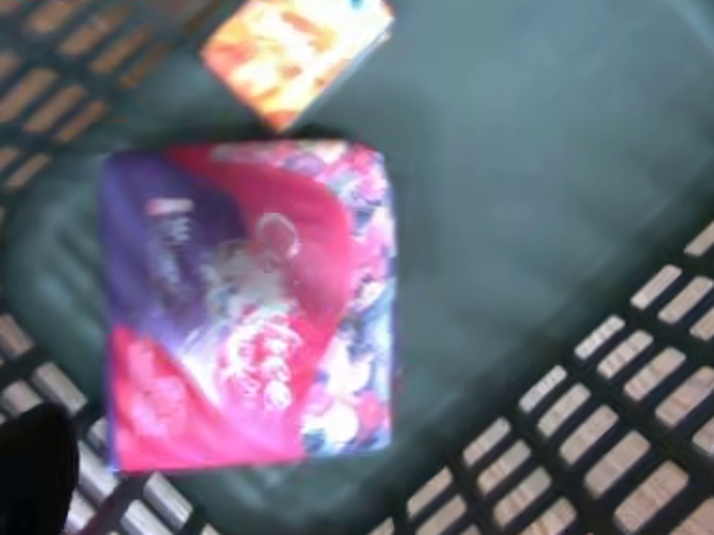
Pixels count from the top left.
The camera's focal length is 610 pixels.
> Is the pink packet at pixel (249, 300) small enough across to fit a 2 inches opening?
no
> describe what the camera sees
A blurry view into a dark slotted plastic basket holding a pink and purple packet with a flowery edge and a smaller orange and white item near the top.
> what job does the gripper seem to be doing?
Probably picking or placing packaged items in a basket.
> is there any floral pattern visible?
Yes, there is.
